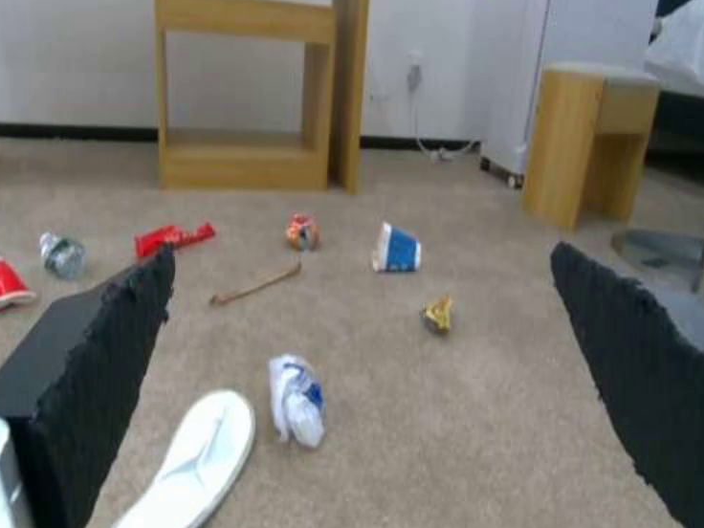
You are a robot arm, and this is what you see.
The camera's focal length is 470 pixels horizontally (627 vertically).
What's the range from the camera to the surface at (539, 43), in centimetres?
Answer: 184.6 cm
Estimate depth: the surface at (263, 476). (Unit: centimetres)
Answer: 62.0 cm
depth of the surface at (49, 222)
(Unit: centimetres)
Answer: 119.9 cm
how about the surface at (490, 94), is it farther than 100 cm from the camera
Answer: yes
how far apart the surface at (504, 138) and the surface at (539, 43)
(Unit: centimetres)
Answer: 32.9 cm
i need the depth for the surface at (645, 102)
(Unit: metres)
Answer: 1.631 m
